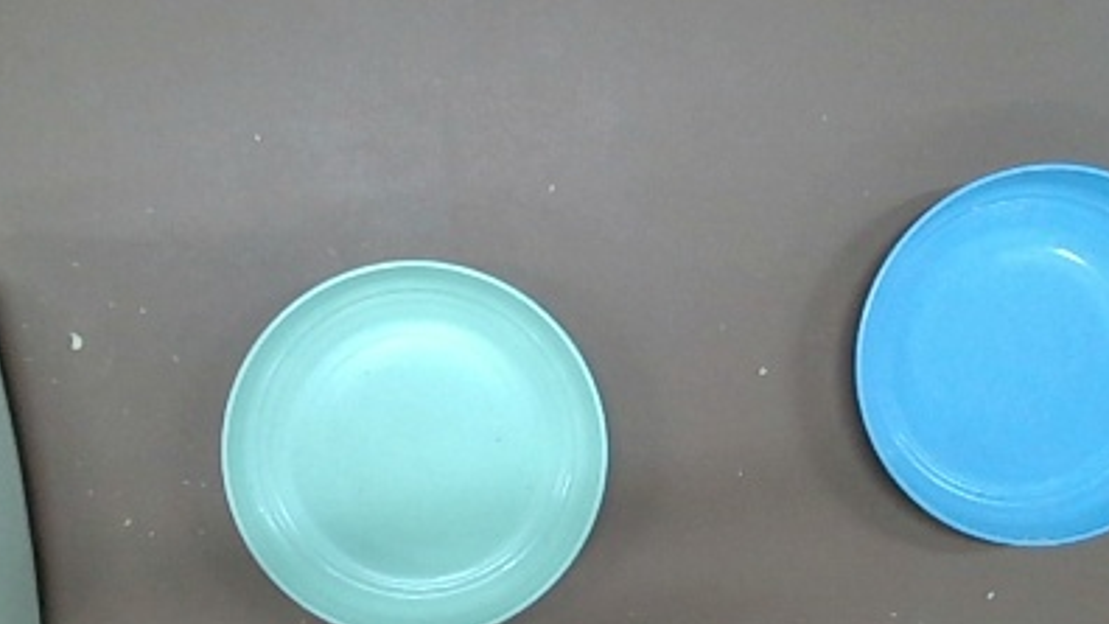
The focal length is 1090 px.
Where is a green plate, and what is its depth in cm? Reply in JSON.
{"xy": [413, 421], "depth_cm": 57.7}
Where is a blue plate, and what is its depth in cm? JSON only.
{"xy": [1048, 314], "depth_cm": 57.2}
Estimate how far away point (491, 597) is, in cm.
57.7
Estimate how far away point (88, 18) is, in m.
0.561
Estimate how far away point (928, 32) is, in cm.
56.5
